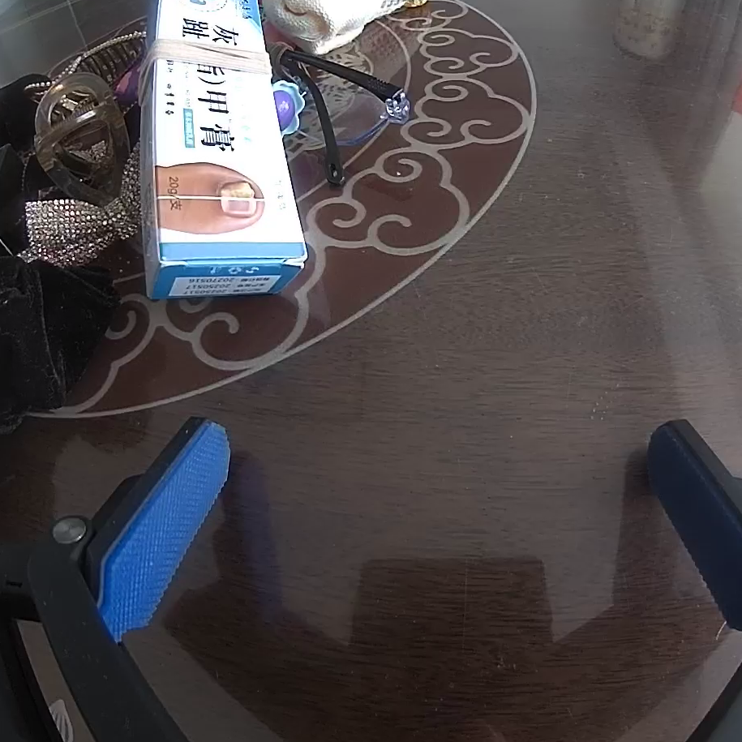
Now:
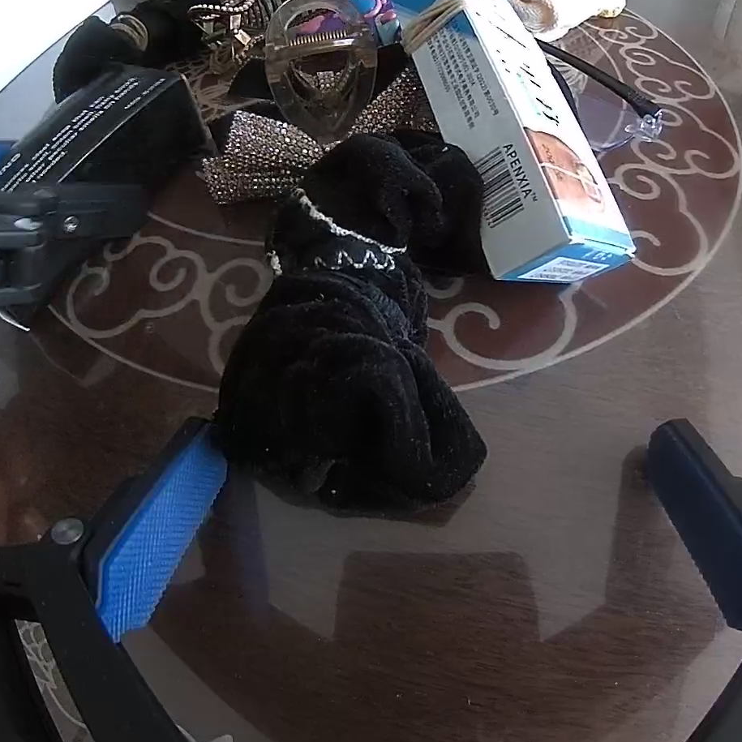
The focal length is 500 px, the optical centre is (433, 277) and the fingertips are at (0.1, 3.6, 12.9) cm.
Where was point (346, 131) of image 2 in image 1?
[118, 193]
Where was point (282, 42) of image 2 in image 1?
[45, 132]
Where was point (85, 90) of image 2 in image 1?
out of view
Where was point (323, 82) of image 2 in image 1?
[97, 153]
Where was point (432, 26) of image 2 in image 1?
[145, 80]
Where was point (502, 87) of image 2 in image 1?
[154, 131]
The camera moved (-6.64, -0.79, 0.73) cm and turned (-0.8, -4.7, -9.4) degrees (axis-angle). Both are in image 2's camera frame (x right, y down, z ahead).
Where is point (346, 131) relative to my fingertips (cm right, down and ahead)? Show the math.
Match in image 1: (118, 193)
Lens distortion: too large to triangulate
Depth by eye ≈ 15.3 cm
Right of the camera ≈ -2.8 cm
Down from the camera ≈ -4.7 cm
From the fingertips = (right, down, depth) - fingertips = (-2.8, -4.7, 15.3) - (0.1, 3.6, 12.9) = (-2.9, -8.3, 2.4) cm
Would closing now pinch that exact spot? no
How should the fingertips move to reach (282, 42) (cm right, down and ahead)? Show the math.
Match in image 1: (45, 132)
Lens distortion: too large to triangulate
Depth by eye ≈ 14.1 cm
Right of the camera ≈ -4.8 cm
Down from the camera ≈ -7.5 cm
From the fingertips = (right, down, depth) - fingertips = (-4.8, -7.5, 14.1) - (0.1, 3.6, 12.9) = (-4.9, -11.1, 1.2) cm
Would closing now pinch that exact spot? no
